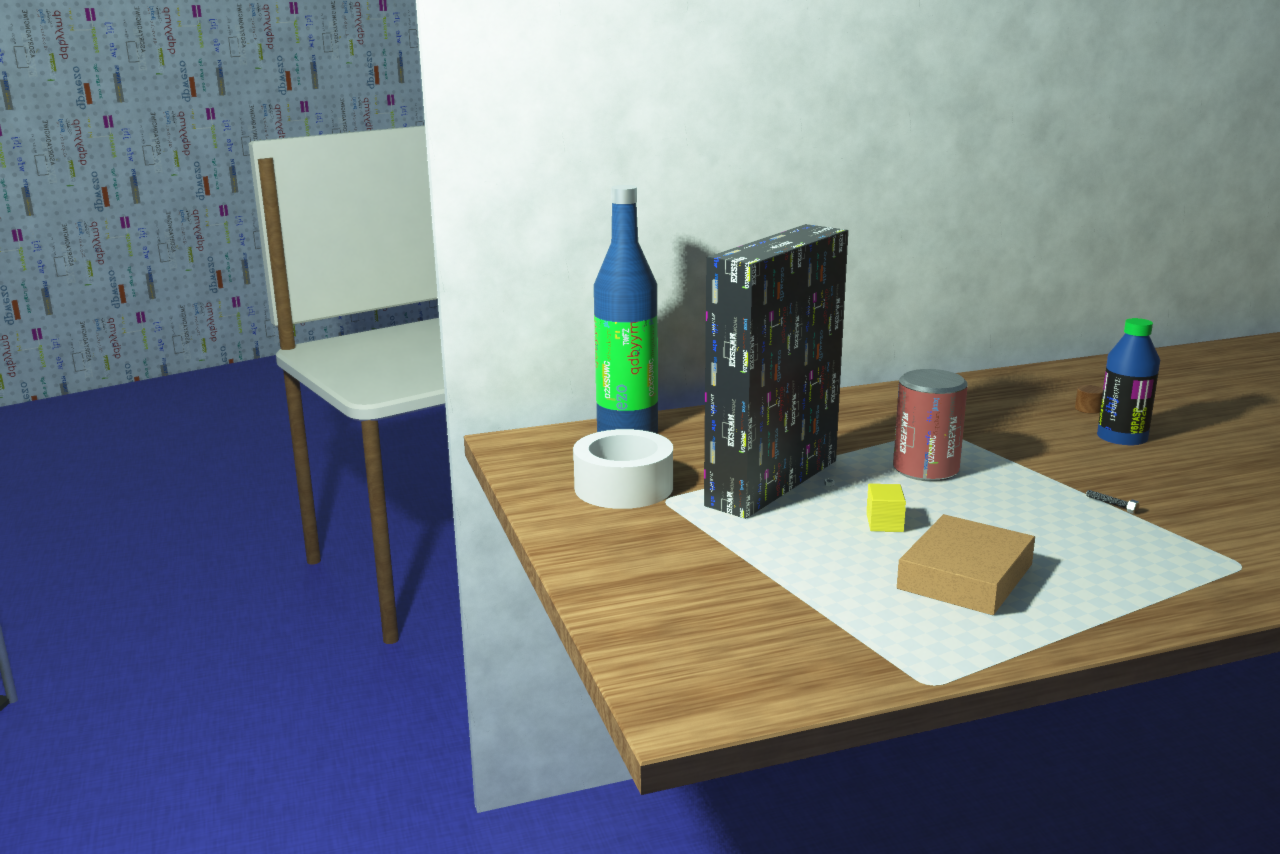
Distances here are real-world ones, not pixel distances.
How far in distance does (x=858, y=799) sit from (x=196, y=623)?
1.261 metres

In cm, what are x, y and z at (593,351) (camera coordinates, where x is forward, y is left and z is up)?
(154.7, 6.0, 9.7)

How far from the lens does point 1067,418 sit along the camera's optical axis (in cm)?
151.6

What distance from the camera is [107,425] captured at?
126.51 inches

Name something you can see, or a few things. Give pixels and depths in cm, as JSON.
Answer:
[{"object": "cylinder", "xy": [1089, 399], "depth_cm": 152.5}, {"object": "bolt", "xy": [1129, 505], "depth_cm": 125.3}]

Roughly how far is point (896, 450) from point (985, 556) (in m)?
0.269

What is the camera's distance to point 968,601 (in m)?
1.072

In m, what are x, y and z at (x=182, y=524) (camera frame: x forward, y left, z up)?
(2.641, 1.007, -0.215)

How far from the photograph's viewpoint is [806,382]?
129.2cm

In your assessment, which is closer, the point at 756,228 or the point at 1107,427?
the point at 1107,427

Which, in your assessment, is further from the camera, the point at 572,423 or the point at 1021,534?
the point at 572,423

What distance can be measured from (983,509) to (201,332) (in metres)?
2.919

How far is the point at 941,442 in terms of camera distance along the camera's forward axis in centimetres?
131.6

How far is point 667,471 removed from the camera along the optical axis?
4.248ft

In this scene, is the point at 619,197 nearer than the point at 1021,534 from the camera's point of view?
No

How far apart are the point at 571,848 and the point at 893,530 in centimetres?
74.5

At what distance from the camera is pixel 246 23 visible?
343.7cm

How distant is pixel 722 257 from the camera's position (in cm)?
117.9
